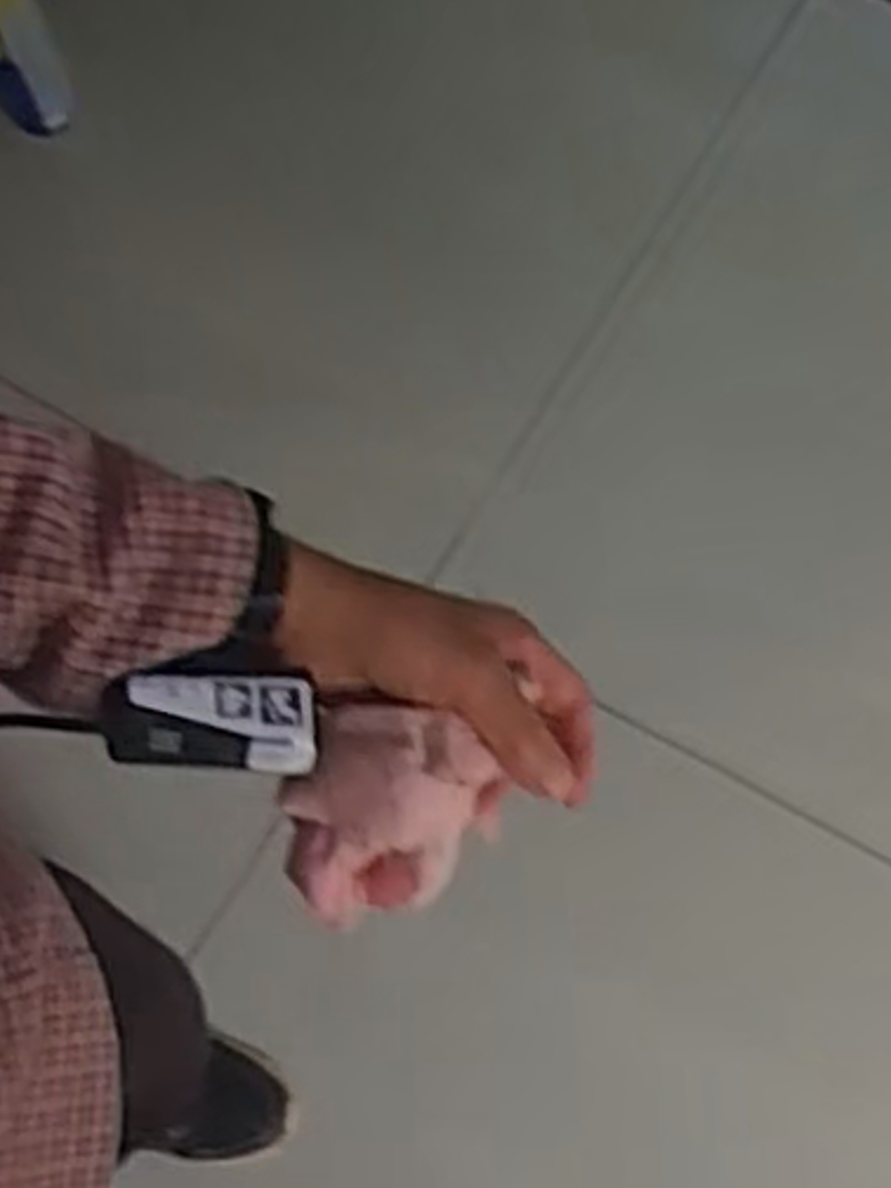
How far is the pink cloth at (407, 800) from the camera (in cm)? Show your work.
Edge pixels: (280, 794), (503, 792)
True span: about 8.5 cm
Span in the image = sqrt((503 - 280)^2 + (794 - 792)^2) = 223 px
Focal length: about 1570 px
Depth = focal length * true span / span in the image = 1570 * 8.5 / 223 = 59.8 cm
